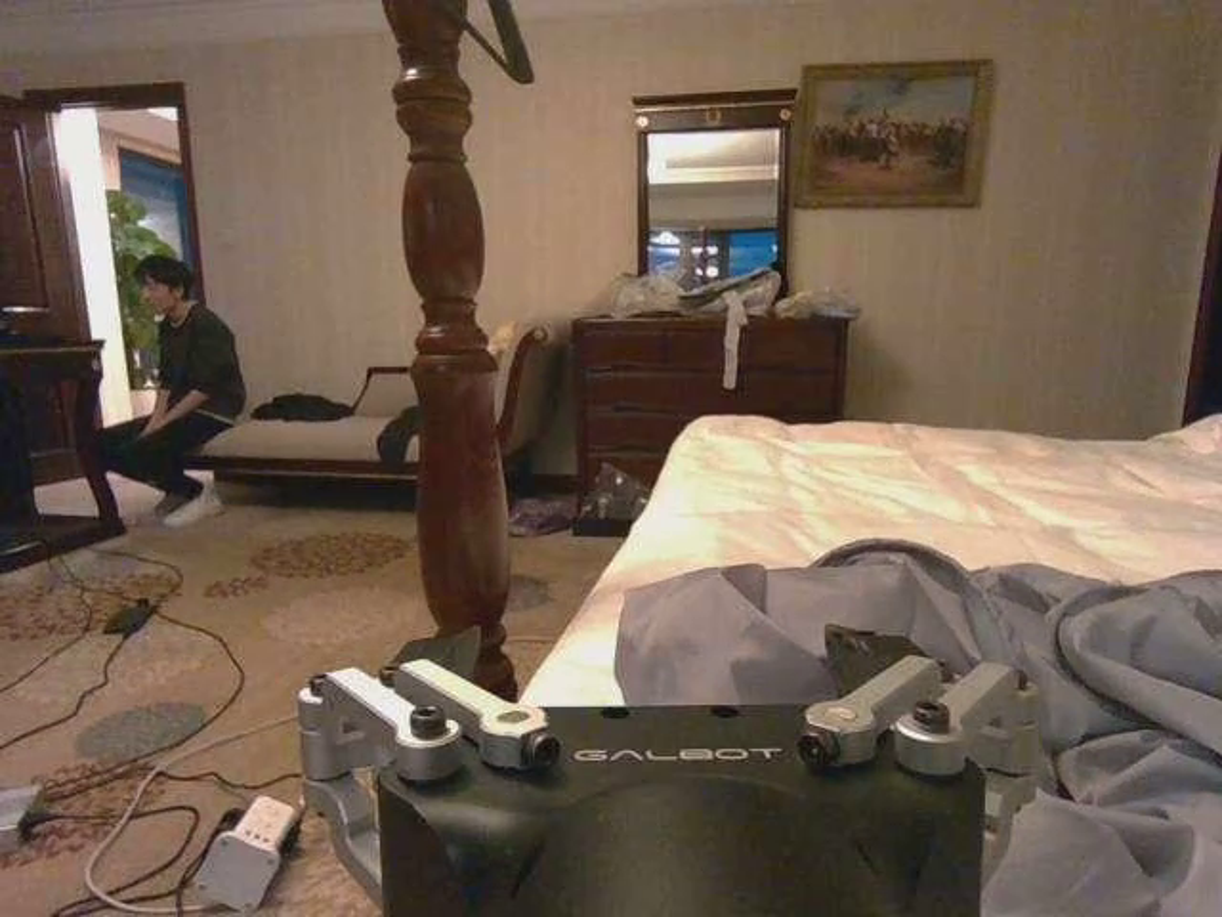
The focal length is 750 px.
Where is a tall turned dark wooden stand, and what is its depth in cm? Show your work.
Location: (457, 381)
Endpoints: (417, 351), (487, 346)
Apparent span = √((487 - 417)² + (351 - 346)²) = 70 px
Actual span ≈ 7.1 cm
Depth = focal length × actual span / apparent span = 750 × 7.1 / 70 = 76.1 cm
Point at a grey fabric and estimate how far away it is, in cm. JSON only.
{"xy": [1089, 650], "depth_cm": 40.9}
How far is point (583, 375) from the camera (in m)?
3.38
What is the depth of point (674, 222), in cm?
361.8
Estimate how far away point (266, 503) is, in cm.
372.1
